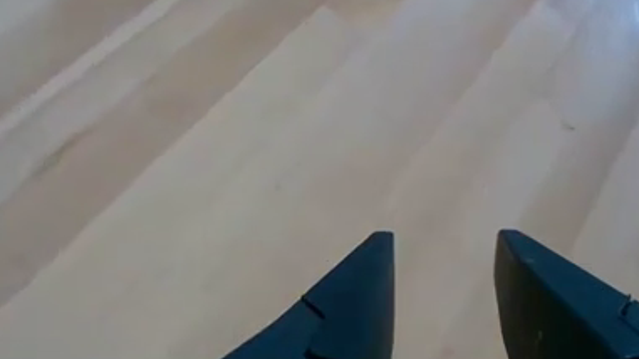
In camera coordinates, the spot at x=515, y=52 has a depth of 18 inches.
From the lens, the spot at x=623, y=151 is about 18 inches away.
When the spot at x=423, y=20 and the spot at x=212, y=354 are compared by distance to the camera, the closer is the spot at x=212, y=354.
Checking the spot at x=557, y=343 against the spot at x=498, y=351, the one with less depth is the spot at x=557, y=343.
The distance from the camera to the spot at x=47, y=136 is 15 inches.
